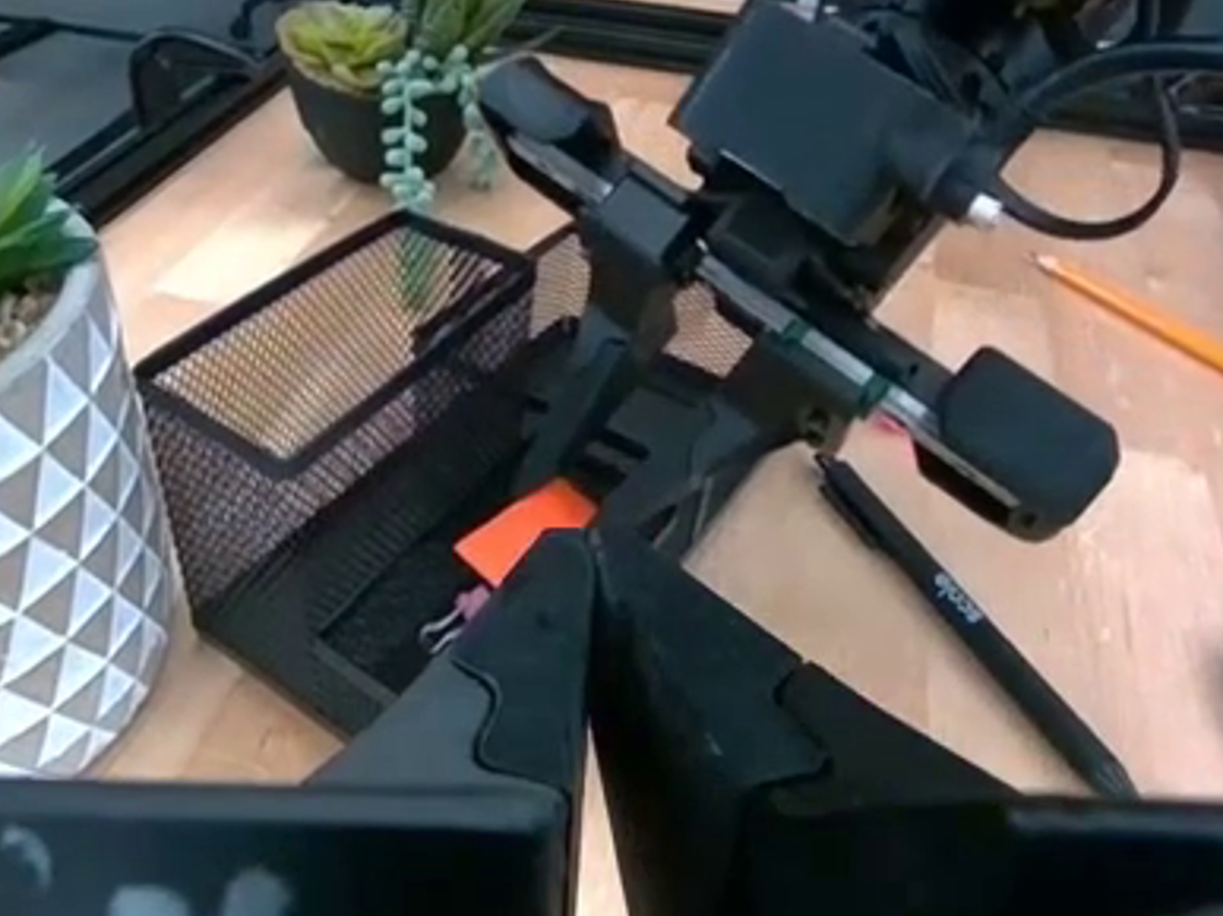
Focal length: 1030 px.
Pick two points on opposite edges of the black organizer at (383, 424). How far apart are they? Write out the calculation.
True size ≈ 13.6 cm
Opposite edges: (237, 656), (408, 214)
Apparent size = √((408 − 237)² + (656 − 214)²) = 474 px
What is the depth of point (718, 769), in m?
0.061
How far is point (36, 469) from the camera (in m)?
0.212
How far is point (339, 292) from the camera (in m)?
0.295
